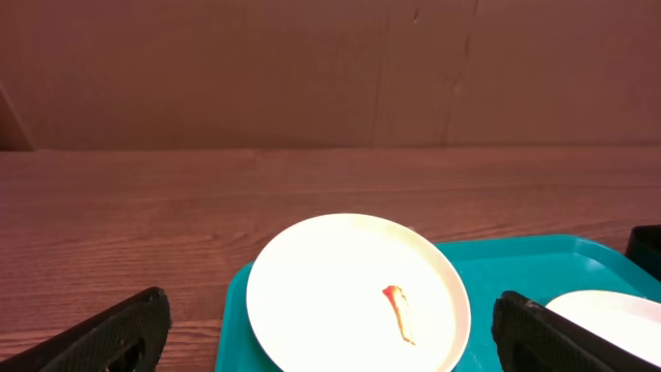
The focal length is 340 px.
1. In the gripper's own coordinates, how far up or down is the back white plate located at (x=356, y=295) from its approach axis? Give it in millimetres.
151 millimetres down
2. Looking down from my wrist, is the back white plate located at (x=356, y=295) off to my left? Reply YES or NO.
NO
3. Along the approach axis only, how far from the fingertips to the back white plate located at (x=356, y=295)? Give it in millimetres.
Around 160 millimetres
